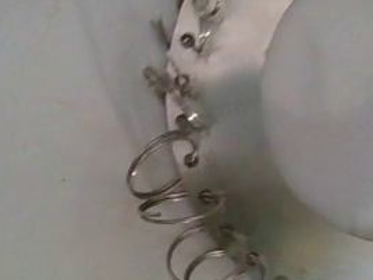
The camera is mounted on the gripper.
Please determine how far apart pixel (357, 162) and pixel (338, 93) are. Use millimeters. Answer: Best guess: 21 mm.
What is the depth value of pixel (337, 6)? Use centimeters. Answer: Roughly 16.1 cm.
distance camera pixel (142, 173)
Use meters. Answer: 0.162 m from the camera.
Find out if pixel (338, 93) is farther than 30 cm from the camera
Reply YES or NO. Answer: NO
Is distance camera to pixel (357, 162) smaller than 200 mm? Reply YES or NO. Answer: YES
